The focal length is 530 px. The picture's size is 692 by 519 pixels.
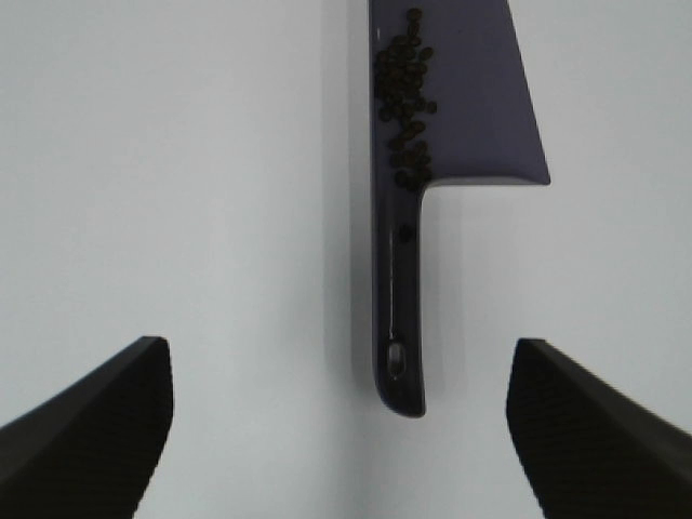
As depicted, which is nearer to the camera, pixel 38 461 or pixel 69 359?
pixel 38 461

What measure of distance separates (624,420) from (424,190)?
0.293 meters

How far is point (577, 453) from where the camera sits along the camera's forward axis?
0.093 meters

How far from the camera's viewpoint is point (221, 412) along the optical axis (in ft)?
1.153

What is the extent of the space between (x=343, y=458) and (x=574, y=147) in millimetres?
267

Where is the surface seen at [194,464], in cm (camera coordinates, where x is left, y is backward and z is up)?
(9.7, -34.7, -14.7)

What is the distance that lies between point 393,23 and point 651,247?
0.790 ft

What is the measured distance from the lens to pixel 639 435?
0.081 m

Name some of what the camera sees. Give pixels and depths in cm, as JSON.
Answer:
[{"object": "dustpan", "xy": [467, 96], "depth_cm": 38.5}, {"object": "beans", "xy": [401, 96], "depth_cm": 38.0}]

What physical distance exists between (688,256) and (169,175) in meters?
0.364

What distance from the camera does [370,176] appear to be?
372 mm

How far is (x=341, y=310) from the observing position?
361mm

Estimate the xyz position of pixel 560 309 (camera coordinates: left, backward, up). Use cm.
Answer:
(-14.8, -36.7, -5.1)

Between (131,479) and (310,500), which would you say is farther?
(310,500)

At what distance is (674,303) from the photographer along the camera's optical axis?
0.370 metres

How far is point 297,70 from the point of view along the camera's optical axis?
1.247ft

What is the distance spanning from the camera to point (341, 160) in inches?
14.60

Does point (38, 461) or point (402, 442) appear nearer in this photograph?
point (38, 461)
